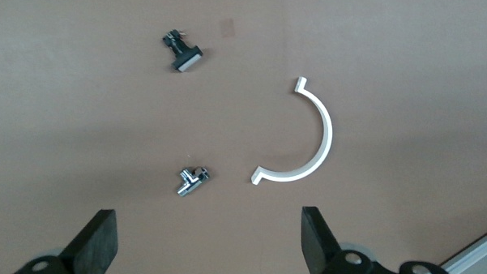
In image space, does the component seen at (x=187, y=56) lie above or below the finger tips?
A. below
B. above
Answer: B
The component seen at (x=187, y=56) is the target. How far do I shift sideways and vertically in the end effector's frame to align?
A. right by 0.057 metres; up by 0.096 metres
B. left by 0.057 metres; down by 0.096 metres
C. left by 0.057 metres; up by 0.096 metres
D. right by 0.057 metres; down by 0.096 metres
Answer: C
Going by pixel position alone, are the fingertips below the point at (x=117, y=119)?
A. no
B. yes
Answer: B
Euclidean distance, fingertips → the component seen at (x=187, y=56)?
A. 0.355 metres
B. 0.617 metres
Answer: A
